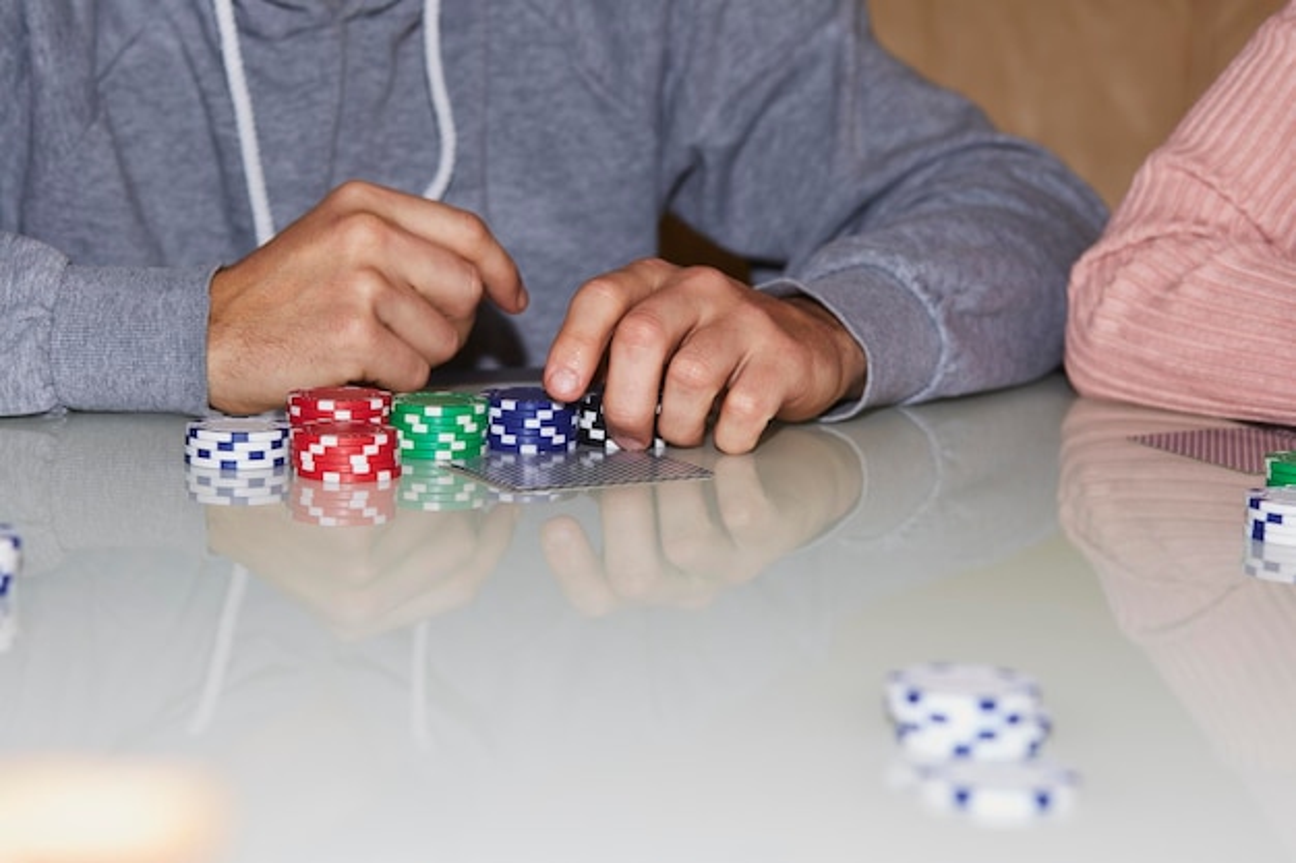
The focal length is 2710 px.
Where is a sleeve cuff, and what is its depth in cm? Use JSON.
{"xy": [876, 334], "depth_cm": 121.3}
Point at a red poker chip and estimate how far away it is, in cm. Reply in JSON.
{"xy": [346, 448], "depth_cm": 98.0}
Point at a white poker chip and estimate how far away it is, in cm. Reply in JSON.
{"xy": [959, 694], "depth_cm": 69.7}
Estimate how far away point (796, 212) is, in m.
1.530
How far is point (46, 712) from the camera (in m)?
0.718
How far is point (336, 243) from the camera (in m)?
1.137
